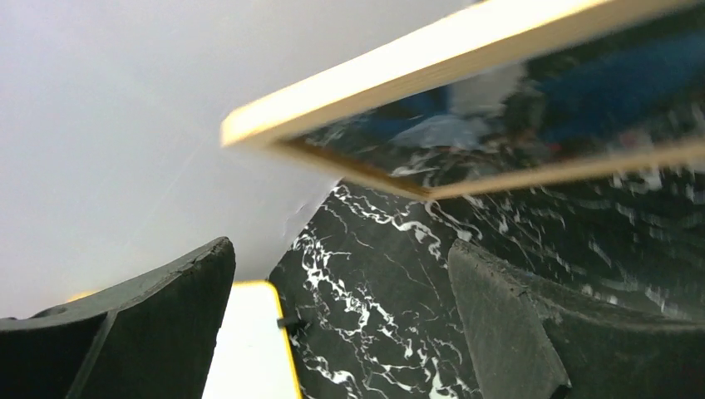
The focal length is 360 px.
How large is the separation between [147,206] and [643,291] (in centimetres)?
57.9

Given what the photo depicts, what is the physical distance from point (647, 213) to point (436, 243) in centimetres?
23.0

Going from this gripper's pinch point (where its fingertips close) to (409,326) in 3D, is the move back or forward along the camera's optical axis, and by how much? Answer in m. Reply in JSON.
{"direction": "forward", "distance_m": 0.303}

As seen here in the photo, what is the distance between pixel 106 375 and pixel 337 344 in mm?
452

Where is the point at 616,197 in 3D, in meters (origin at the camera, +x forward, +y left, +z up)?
(0.398, -0.303, 0.006)

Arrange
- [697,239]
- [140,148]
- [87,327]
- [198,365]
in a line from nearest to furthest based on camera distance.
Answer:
[87,327]
[198,365]
[697,239]
[140,148]

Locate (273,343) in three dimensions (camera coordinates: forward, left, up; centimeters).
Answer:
(51.4, 10.4, -20.2)

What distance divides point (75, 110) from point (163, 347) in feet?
1.368

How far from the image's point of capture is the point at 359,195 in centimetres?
60.6

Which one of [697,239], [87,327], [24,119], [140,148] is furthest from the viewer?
[140,148]

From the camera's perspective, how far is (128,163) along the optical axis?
0.445 meters

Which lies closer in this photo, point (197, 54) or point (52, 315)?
point (52, 315)

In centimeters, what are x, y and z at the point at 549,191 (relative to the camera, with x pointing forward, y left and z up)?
(43.9, -25.0, 1.4)

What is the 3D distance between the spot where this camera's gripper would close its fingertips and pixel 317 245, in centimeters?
45.8

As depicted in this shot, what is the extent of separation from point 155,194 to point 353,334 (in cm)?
32.8

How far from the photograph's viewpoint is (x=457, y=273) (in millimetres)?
139

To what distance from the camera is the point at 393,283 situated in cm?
49.4

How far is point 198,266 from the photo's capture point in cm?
11.4

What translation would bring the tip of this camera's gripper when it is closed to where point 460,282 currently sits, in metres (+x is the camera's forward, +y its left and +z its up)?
(-0.014, -0.046, -0.012)

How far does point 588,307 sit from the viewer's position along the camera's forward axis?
0.260 feet

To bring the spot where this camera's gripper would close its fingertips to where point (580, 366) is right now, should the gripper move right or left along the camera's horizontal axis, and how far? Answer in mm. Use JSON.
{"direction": "right", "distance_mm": 47}

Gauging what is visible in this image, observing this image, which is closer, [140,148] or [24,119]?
[24,119]

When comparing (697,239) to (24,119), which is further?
(24,119)

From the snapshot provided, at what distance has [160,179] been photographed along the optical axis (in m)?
0.476

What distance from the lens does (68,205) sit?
428 millimetres

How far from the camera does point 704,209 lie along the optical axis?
0.351 meters

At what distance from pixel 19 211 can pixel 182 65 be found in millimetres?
249
